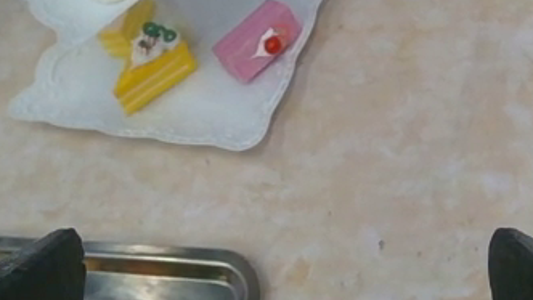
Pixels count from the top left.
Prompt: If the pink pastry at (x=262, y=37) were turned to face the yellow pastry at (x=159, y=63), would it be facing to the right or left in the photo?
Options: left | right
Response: left

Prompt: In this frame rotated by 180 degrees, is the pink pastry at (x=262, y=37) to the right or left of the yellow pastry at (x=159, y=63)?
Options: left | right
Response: left

